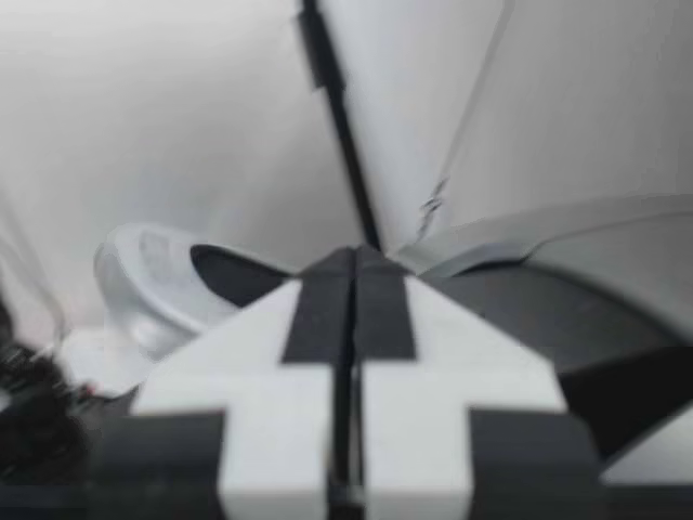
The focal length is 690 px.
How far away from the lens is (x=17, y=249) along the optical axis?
0.95m

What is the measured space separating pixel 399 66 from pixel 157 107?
297mm

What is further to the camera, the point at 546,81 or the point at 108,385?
the point at 108,385

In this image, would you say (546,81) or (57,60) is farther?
(57,60)

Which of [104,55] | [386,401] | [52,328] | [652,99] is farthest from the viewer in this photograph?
[52,328]

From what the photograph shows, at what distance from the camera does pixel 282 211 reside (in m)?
0.82

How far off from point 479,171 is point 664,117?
24.1cm

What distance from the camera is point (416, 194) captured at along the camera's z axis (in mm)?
719

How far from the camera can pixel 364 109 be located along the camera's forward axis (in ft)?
2.35

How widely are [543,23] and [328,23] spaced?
0.918ft

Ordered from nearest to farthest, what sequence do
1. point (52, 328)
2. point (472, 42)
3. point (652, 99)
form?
point (652, 99) → point (472, 42) → point (52, 328)

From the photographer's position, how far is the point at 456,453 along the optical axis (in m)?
0.06

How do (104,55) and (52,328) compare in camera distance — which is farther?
(52,328)

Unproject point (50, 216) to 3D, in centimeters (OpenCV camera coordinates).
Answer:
(-38.3, -7.1, 90.1)

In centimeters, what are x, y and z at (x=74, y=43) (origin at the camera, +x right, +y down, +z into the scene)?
(-30.2, -25.4, 77.2)

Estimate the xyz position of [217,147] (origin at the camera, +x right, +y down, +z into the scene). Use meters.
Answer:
(-0.146, -0.141, 0.795)

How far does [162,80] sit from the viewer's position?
76.8cm

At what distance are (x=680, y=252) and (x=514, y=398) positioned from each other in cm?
19.3

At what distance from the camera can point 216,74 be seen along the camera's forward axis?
2.458 feet

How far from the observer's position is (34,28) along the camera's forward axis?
776 millimetres

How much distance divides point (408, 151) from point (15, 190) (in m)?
0.53

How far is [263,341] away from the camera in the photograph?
0.261 feet

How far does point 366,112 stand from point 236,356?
2.170 feet
